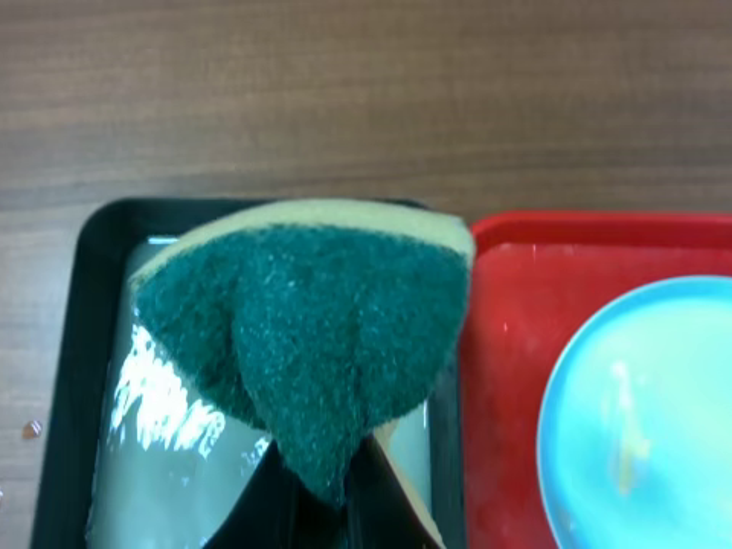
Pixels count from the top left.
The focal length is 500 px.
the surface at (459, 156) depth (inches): 12
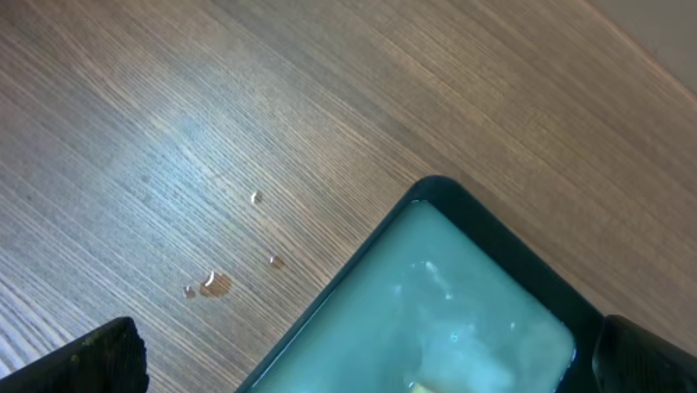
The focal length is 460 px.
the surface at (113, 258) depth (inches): 12
